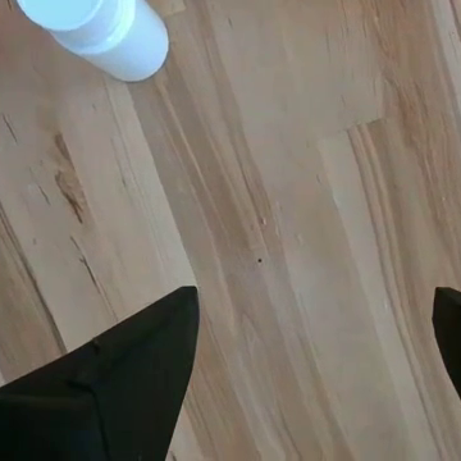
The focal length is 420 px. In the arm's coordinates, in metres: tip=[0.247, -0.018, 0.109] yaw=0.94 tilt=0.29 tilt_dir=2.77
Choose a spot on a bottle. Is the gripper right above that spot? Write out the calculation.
Bottle: pixel (112, 31)
Going straight down, the gripper lands at: (318, 248)
Offset right in the image ≈ -0.084 m
Offset up in the image ≈ 0.095 m
Image right, in the arm's axes = (cos(yaw), sin(yaw)) = (cos(0.94), sin(0.94)) = (0.590, 0.808)
Image up, in the arm's axes = (-sin(yaw), cos(yaw)) = (-0.808, 0.590)
Move = offset right × image right + offset up × image up = -0.084 × (0.590, 0.808) + 0.095 × (-0.808, 0.590) = (-0.126, -0.012) m
Target = tip + move = (0.247, -0.018) + (-0.126, -0.012) = (0.121, -0.030) m
Distance to move = √((-0.126)² + (-0.012)²) = 0.127 m
Lined up (within 0.02 m)? 0.127 ≥ 0.02, so no
